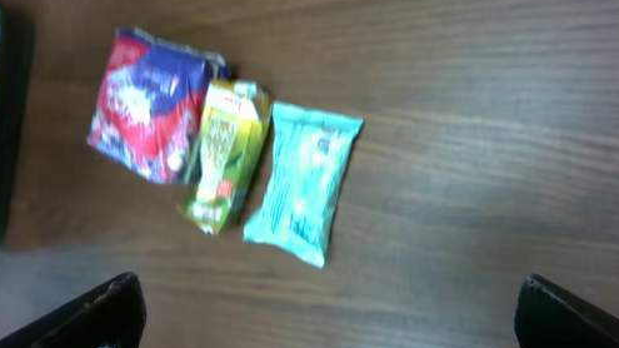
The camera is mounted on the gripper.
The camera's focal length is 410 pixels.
Would a 0.11 m advance of the TCP along its approach vector fall short of the packet seen at (288, 224)? yes
Lateral shift needed to align the end effector with the packet seen at (288, 224)? left by 0.035 m
